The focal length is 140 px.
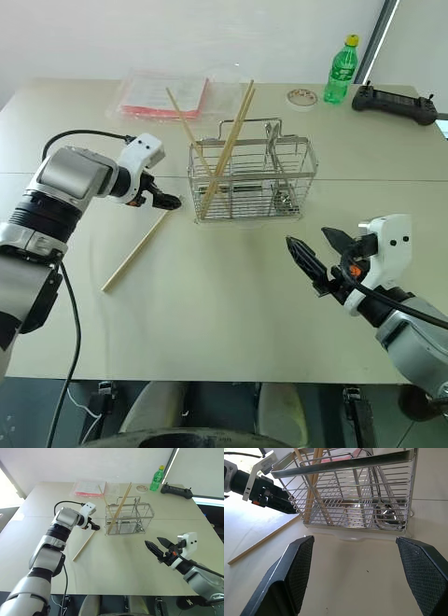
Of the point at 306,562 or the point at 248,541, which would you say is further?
the point at 248,541

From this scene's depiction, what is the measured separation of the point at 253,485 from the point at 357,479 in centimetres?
22.7

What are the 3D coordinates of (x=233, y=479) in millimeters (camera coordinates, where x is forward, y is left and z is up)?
(271, 200, 106)

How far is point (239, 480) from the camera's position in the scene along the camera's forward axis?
275 millimetres

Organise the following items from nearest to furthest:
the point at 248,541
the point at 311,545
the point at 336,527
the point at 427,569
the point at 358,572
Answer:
the point at 427,569
the point at 311,545
the point at 358,572
the point at 336,527
the point at 248,541

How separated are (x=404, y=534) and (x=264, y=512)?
41.4 centimetres

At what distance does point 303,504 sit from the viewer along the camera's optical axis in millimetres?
257

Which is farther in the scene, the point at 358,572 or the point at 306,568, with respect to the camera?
the point at 358,572

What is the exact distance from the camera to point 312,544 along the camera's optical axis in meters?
0.099

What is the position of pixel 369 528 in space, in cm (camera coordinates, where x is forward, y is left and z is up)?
(24.5, -6.3, 0.7)

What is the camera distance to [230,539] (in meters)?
0.392

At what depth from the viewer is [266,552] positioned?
1.017 feet

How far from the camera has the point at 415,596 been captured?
7.6 cm

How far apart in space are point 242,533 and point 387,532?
0.395m

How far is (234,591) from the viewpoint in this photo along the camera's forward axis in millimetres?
259

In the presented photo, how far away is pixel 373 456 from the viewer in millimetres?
143

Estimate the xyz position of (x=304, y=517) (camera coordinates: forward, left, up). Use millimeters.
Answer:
(296, 62, 32)

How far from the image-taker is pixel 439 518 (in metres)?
0.229

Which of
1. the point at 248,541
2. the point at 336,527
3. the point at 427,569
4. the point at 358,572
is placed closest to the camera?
the point at 427,569

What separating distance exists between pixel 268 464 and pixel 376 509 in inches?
9.37

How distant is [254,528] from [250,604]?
15.65 inches

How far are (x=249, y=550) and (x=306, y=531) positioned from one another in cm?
14.6

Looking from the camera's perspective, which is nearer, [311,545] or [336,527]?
[311,545]
